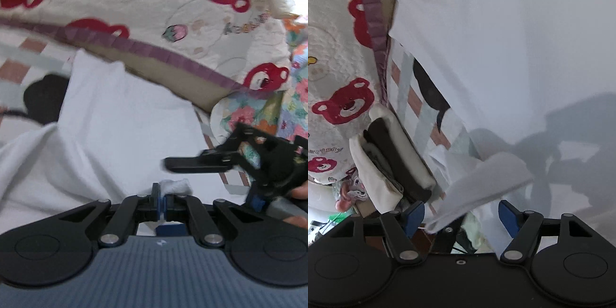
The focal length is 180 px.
What's the distance from my viewpoint to the point at (260, 83)?
a) 0.89 meters
b) 0.62 meters
c) 0.44 meters
b

Which is closest to the camera between the point at (15, 198) and the white garment at (123, 123)?
a) the white garment at (123, 123)
b) the point at (15, 198)
b

Depth of the point at (190, 62) minus depth of the point at (133, 190)?
a) 0.16 meters
b) 0.10 meters
c) 0.25 meters
c

0.35 meters: is the point at (226, 71) farther than that from the camera?
a) No
b) Yes
b

Estimate how far from the lens the point at (156, 160) is.
a) 0.37 meters
b) 0.18 meters
a

